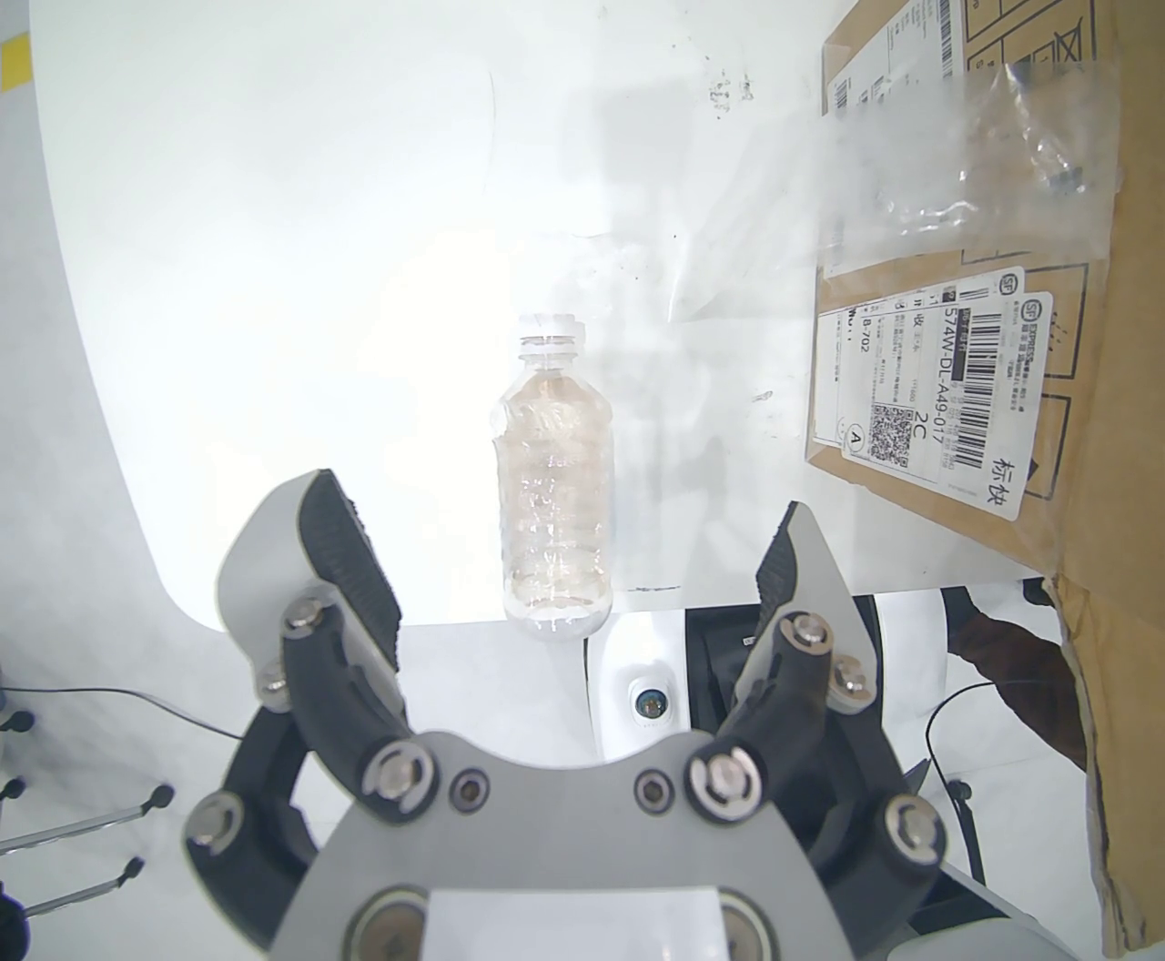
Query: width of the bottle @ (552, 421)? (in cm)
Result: 6.7 cm
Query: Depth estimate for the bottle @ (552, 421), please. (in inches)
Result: 9.3 in
